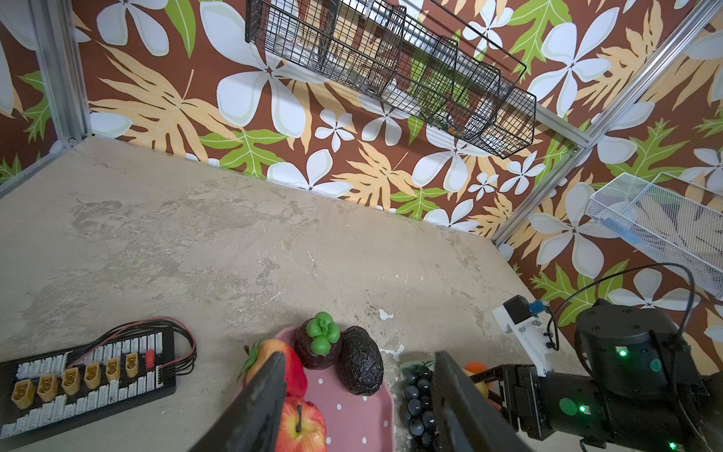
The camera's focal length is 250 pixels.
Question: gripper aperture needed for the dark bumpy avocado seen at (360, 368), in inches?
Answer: Just about 2.2 in.

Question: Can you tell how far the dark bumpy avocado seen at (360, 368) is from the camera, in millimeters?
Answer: Roughly 311 mm.

